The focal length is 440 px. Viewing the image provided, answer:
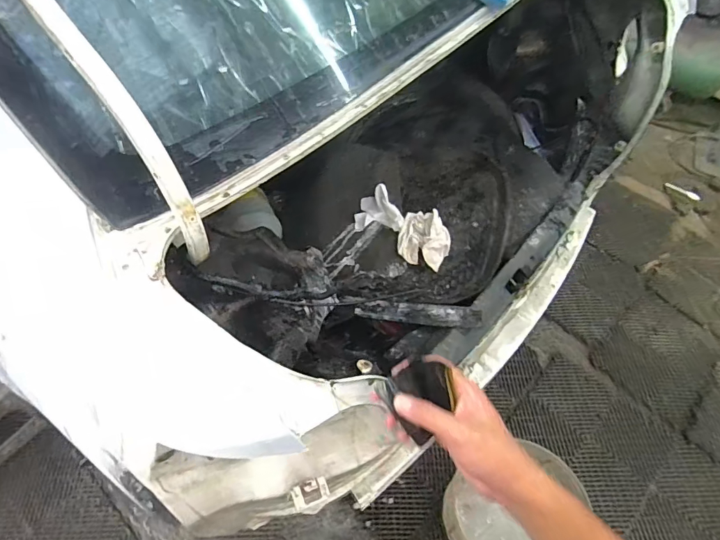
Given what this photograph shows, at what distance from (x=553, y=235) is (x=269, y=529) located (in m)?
1.063

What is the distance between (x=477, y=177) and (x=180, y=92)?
762 mm

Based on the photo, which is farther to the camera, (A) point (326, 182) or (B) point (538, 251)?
(A) point (326, 182)

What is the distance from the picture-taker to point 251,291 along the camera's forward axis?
0.560 metres

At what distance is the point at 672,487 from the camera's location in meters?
1.292

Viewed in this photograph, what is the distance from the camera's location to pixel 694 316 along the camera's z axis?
1.619 m

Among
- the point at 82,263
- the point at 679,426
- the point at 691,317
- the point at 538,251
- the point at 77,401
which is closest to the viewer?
the point at 82,263

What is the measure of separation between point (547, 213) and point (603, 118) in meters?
0.382

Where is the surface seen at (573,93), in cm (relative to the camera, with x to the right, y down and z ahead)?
(55.8, -46.8, 121.0)

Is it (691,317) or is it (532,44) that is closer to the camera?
(532,44)

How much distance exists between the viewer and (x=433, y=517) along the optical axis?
1.241 m

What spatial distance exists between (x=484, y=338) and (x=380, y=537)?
70.8 cm

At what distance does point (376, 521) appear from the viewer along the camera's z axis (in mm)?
1232

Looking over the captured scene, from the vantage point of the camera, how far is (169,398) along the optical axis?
18.82 inches

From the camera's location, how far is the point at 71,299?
49.1 centimetres

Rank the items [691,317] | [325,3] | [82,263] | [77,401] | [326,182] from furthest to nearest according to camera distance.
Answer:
[691,317] → [326,182] → [325,3] → [77,401] → [82,263]

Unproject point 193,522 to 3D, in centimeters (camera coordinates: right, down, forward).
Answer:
(-22.6, 34.0, 58.6)

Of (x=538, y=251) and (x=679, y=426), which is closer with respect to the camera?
(x=538, y=251)

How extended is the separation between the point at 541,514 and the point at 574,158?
107.6 cm

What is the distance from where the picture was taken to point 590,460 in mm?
1355

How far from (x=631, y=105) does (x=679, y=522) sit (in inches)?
43.07

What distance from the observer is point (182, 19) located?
544 mm

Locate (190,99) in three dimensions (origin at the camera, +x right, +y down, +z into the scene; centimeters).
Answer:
(-21.1, -21.1, 53.3)
